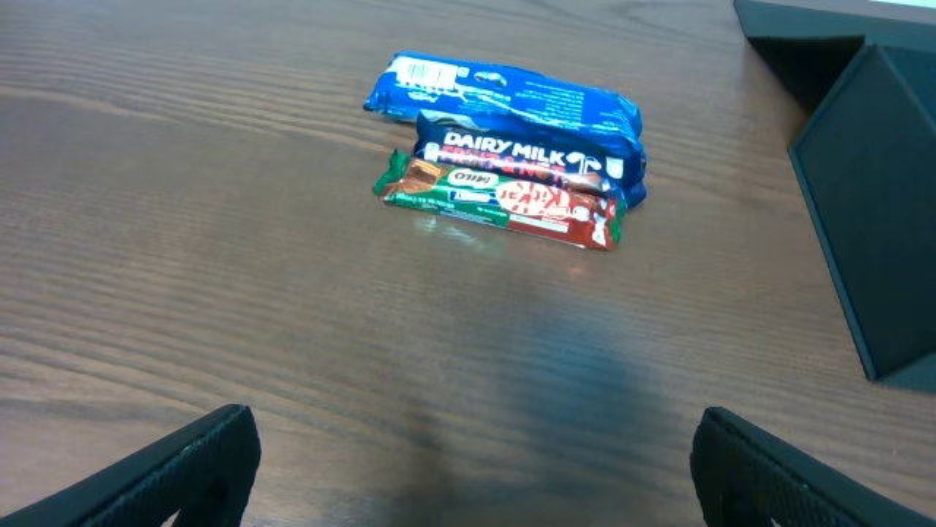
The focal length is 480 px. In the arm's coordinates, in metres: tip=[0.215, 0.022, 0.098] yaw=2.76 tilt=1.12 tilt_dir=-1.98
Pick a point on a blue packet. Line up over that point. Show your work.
Blue packet: pixel (478, 90)
Spot straight below the gripper: below the image
Offset right in the image ≈ 0.007 m
Offset up in the image ≈ 0.231 m
Image right, in the arm's axes = (cos(yaw), sin(yaw)) = (cos(2.76), sin(2.76)) = (-0.928, 0.372)
Image up, in the arm's axes = (-sin(yaw), cos(yaw)) = (-0.372, -0.928)
Move = offset right × image right + offset up × image up = 0.007 × (-0.928, 0.372) + 0.231 × (-0.372, -0.928) = (-0.092, -0.212) m
Target = tip + move = (0.215, 0.022) + (-0.092, -0.212) = (0.123, -0.190) m
Length of the move = √((-0.092)² + (-0.212)²) = 0.231 m
Already lined up (within 0.02 m)? 0.231 ≥ 0.02, so no
